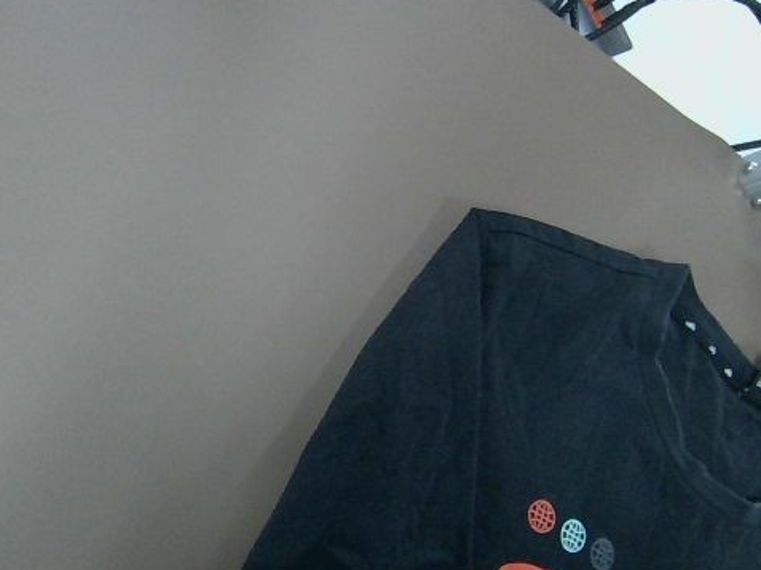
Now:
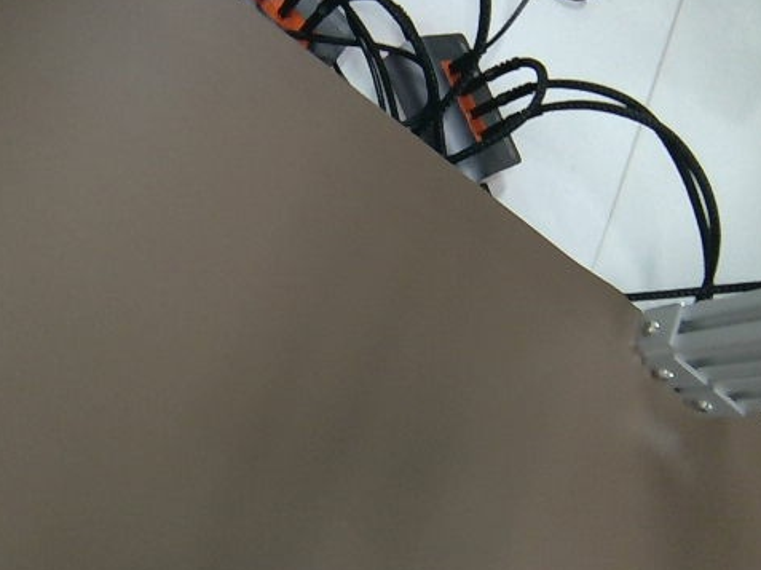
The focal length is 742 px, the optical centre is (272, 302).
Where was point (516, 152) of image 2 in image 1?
[628, 39]
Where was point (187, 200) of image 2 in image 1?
[400, 67]
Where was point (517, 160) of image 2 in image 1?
[630, 46]
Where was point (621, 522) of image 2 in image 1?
[728, 316]
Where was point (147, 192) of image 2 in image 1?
[373, 61]
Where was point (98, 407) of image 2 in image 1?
[354, 209]
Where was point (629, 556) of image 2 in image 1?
[735, 341]
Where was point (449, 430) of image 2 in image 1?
[594, 238]
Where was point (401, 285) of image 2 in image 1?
[553, 131]
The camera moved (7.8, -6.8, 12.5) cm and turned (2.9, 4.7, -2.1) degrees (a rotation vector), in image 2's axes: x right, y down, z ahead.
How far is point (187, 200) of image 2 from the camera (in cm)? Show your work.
Same point in image 1: (400, 67)
Lens distortion: small
With the camera's turn undone = (400, 67) rotated by (-2.9, -4.7, 2.1) degrees = (344, 114)
Shift in x = 344 - 187 = 157 px
Pixels from centre = 344 - 272 = 72 px
Depth = (focal length * move right - pixels from centre * move ahead) / shift = (742 * 7.8 - 72 * 12.5) / 157 = (5787.6 - 900) / 157 = 4887.6 / 157 = 31.1 cm
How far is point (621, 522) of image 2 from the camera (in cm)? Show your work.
Same point in image 1: (728, 316)
Lens distortion: small
With the camera's turn undone = (728, 316) rotated by (-2.9, -4.7, 2.1) degrees = (648, 367)
Shift in y = 367 - 522 = -155 px
Pixels from centre = 367 - 302 = 65 px
Depth = (focal length * move down - pixels from centre * move ahead) / shift = (742 * (-6.8) - 65 * 12.5) / (-155) = (-5045.6 - 812.5) / (-155) = -5858.1 / (-155) = 37.8 cm
